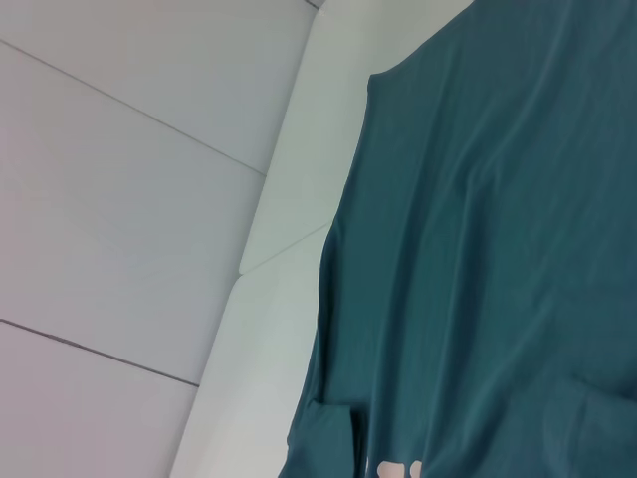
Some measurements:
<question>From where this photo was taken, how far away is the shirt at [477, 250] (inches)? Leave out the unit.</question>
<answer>17.4</answer>
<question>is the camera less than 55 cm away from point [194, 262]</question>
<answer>no</answer>
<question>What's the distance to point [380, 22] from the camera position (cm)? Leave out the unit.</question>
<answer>87.2</answer>
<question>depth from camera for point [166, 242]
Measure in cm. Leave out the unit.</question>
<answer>97.7</answer>
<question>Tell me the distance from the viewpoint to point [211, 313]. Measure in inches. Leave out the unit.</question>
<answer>38.4</answer>
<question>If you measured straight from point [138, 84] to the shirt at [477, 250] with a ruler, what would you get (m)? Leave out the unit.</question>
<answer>0.777</answer>
